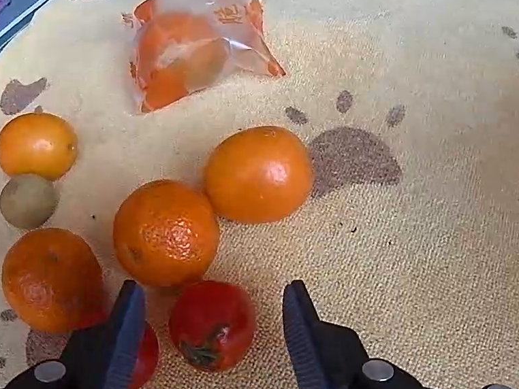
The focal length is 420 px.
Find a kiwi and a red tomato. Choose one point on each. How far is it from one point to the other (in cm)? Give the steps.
Kiwi: at (27, 200), depth ≈ 18.6 cm
Red tomato: at (212, 320), depth ≈ 12.4 cm
Difference across the image ≈ 9.4 cm
Depth difference = 18.6 − 12.4 = 6.2 cm
Distance = √(difference across the image² + depth difference²) = √(9.4² + 6.2²) = 11.3 cm
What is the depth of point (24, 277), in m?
0.141
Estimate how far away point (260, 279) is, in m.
0.154
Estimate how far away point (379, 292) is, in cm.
13.8
